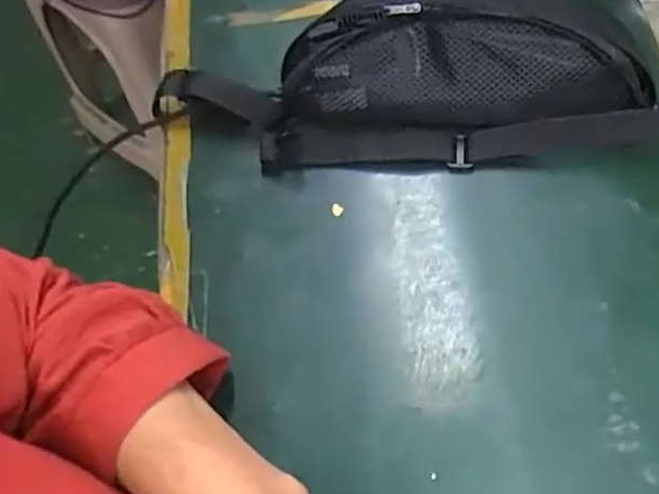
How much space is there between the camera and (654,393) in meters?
0.373

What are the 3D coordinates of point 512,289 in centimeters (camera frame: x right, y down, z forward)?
(12.6, 2.9, 42.7)

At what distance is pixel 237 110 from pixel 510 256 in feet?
0.778

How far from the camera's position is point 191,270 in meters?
0.474

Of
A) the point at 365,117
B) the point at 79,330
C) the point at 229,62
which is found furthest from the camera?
the point at 229,62

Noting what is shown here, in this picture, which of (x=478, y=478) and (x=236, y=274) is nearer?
(x=478, y=478)

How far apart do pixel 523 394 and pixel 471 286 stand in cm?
8.2

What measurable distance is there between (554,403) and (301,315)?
0.577ft

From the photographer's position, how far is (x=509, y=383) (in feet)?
1.310

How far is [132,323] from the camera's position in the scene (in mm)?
377

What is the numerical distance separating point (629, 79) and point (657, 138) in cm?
4.8

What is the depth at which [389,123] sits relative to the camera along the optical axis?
19.40 inches

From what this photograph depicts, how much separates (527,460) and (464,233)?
6.37 inches

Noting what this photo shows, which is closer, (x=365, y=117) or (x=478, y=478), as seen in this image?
(x=478, y=478)

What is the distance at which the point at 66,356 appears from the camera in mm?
362

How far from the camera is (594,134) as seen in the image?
448mm

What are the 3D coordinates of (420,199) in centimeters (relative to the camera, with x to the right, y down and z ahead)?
(6.8, -3.5, 47.3)

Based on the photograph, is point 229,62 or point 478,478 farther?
point 229,62

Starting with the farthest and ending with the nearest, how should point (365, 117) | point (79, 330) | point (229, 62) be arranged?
point (229, 62), point (365, 117), point (79, 330)

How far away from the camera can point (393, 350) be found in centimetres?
42.4

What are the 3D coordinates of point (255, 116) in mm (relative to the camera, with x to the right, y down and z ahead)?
(-53, -100, 519)

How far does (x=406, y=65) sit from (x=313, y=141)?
9.1 cm

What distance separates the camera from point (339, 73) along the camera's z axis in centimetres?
48.9
